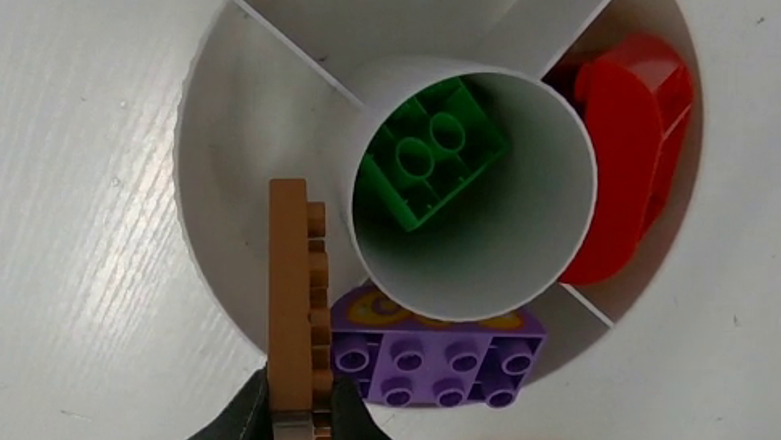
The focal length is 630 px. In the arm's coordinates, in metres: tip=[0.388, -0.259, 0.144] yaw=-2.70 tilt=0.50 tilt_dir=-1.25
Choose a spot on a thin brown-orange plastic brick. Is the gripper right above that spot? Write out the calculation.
Thin brown-orange plastic brick: pixel (290, 281)
Spot straight below the gripper: (302, 383)
Offset right in the picture ≈ -0.002 m
Offset up in the picture ≈ 0.023 m
Picture right, in the arm's axes = (cos(yaw), sin(yaw)) = (cos(-2.70), sin(-2.70)) = (-0.904, -0.427)
Picture up, in the arm's axes = (-sin(yaw), cos(yaw)) = (0.427, -0.904)
Move = offset right * picture right + offset up * picture up = -0.002 * (-0.904, -0.427) + 0.023 * (0.427, -0.904) = (0.012, -0.020) m
Target = tip + move = (0.388, -0.259) + (0.012, -0.020) = (0.400, -0.279) m
Distance to move = sqrt(0.012^2 + (-0.020)^2) = 0.023 m
Lined up (within 0.02 m)? 0.023 >= 0.02, so no
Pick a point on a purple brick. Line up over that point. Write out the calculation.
Purple brick: pixel (435, 366)
Spot straight below the gripper: (302, 383)
Offset right in the picture ≈ 0.040 m
Offset up in the picture ≈ -0.012 m (measured in the arm's xy plane; from this camera angle, the point appears above the landing spot)
Picture right, in the arm's axes = (cos(yaw), sin(yaw)) = (cos(-2.70), sin(-2.70)) = (-0.904, -0.427)
Picture up, in the arm's axes = (-sin(yaw), cos(yaw)) = (0.427, -0.904)
Move = offset right * picture right + offset up * picture up = 0.040 * (-0.904, -0.427) + (-0.012) * (0.427, -0.904) = (-0.041, -0.006) m
Target = tip + move = (0.388, -0.259) + (-0.041, -0.006) = (0.347, -0.265) m
Distance to move = sqrt((-0.041)^2 + (-0.006)^2) = 0.041 m
Lined up already (within 0.02 m)? 0.041 >= 0.02, so no
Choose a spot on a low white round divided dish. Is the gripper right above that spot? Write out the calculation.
Low white round divided dish: pixel (218, 97)
Spot straight below the gripper: (302, 383)
Offset right in the picture ≈ -0.021 m
Offset up in the picture ≈ 0.061 m
Picture right, in the arm's axes = (cos(yaw), sin(yaw)) = (cos(-2.70), sin(-2.70)) = (-0.904, -0.427)
Picture up, in the arm's axes = (-sin(yaw), cos(yaw)) = (0.427, -0.904)
Move = offset right * picture right + offset up * picture up = -0.021 * (-0.904, -0.427) + 0.061 * (0.427, -0.904) = (0.045, -0.046) m
Target = tip + move = (0.388, -0.259) + (0.045, -0.046) = (0.433, -0.305) m
Distance to move = sqrt(0.045^2 + (-0.046)^2) = 0.064 m
Lined up (within 0.02 m)? 0.064 >= 0.02, so no
